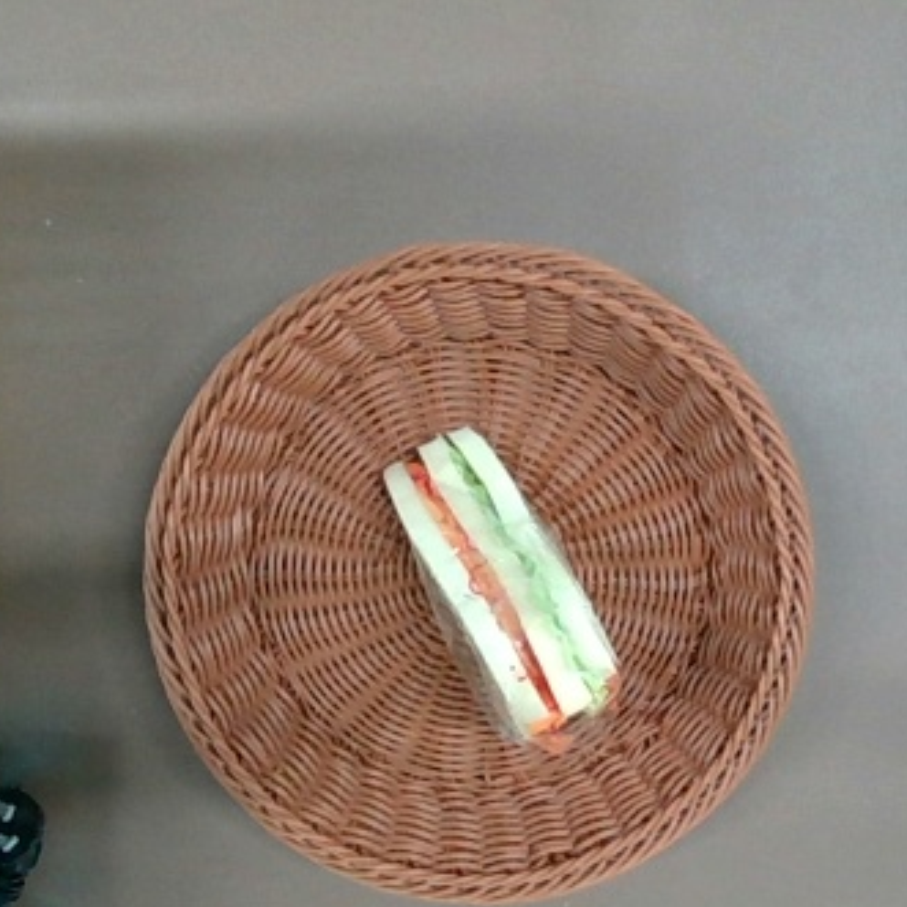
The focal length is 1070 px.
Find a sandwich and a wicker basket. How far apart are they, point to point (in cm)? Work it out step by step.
Sandwich: pixel (500, 593), depth ≈ 42.6 cm
Wicker basket: pixel (264, 705), depth ≈ 50.4 cm
Offset across the image ≈ 12.4 cm
Depth offset = 50.4 − 42.6 = 7.8 cm
Straight-line distance = √(offset across the image² + depth offset²) = √(12.4² + 7.8²) = 14.6 cm
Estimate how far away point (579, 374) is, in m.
0.488
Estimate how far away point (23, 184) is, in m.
0.488
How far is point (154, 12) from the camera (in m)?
0.477
